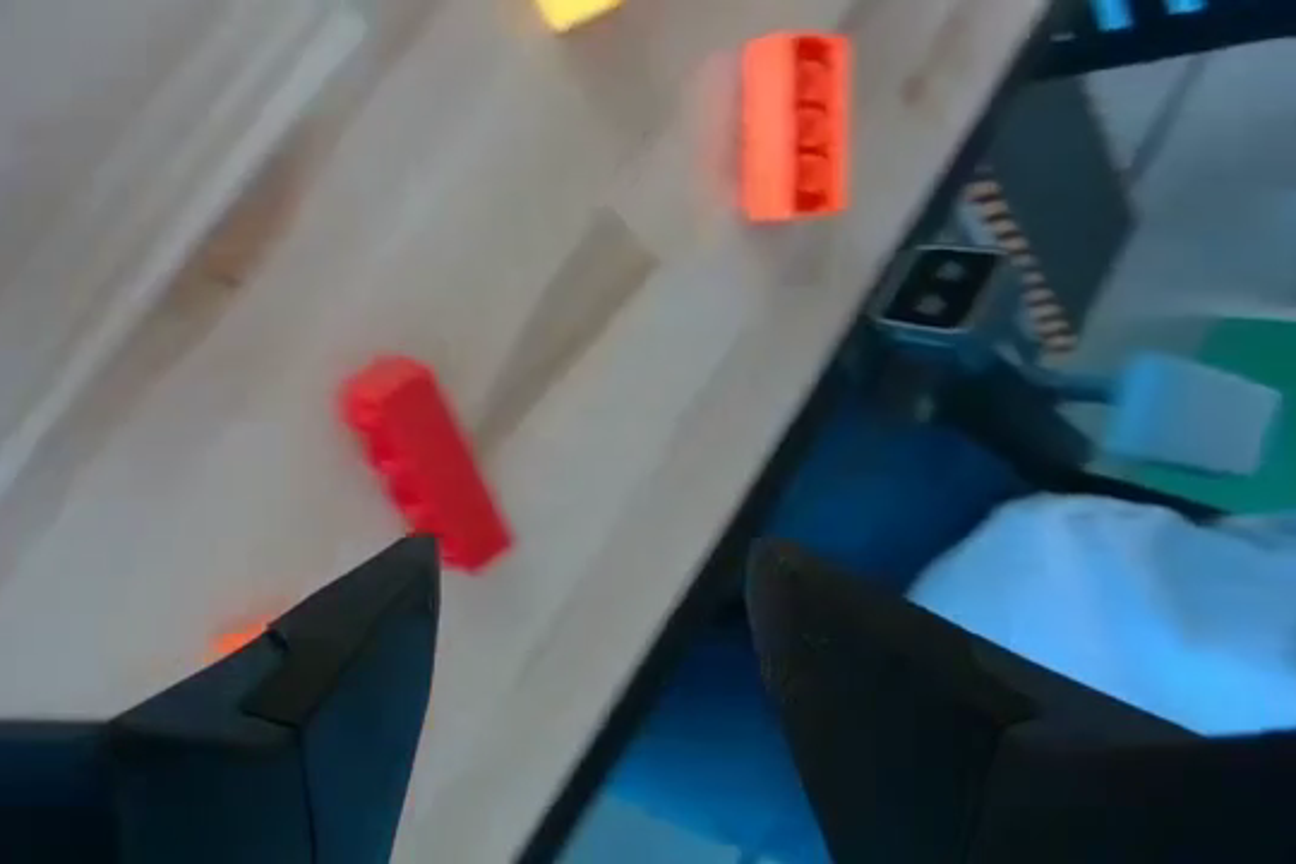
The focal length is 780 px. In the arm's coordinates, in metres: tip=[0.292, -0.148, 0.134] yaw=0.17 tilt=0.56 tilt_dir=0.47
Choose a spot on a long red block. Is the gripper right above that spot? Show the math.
Long red block: pixel (399, 418)
Spot straight below the gripper: (314, 421)
Error right in the image ≈ 0.018 m
Error up in the image ≈ 0.003 m
Image right, in the arm's axes = (cos(yaw), sin(yaw)) = (cos(0.17), sin(0.17)) = (0.986, 0.169)
Image up, in the arm's axes = (-sin(yaw), cos(yaw)) = (-0.169, 0.986)
Move = error right × image right + error up × image up = 0.018 × (0.986, 0.169) + 0.003 × (-0.169, 0.986) = (0.017, 0.006) m
Goal = tip + move = (0.292, -0.148) + (0.017, 0.006) = (0.309, -0.142) m
Distance to move = √(0.017² + 0.006²) = 0.018 m
Lined up (within 0.02 m)? 0.018 < 0.02, so yes
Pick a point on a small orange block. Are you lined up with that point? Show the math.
Small orange block: pixel (795, 87)
Spot straight below the gripper: (314, 421)
Error right in the image ≈ 0.173 m
Error up in the image ≈ 0.111 m
Image right, in the arm's axes = (cos(yaw), sin(yaw)) = (cos(0.17), sin(0.17)) = (0.986, 0.169)
Image up, in the arm's axes = (-sin(yaw), cos(yaw)) = (-0.169, 0.986)
Move = error right × image right + error up × image up = 0.173 × (0.986, 0.169) + 0.111 × (-0.169, 0.986) = (0.152, 0.139) m
Goal = tip + move = (0.292, -0.148) + (0.152, 0.139) = (0.444, -0.009) m
Distance to move = √(0.152² + 0.139²) = 0.206 m
Lined up (within 0.02 m)? 0.206 ≥ 0.02, so no
